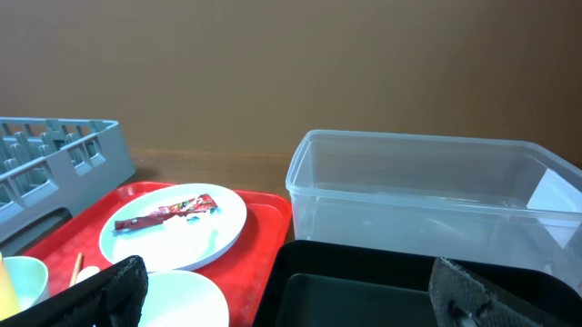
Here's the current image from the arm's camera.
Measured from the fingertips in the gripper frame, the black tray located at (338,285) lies 5 centimeters to the right, 18 centimeters down and 16 centimeters forward.
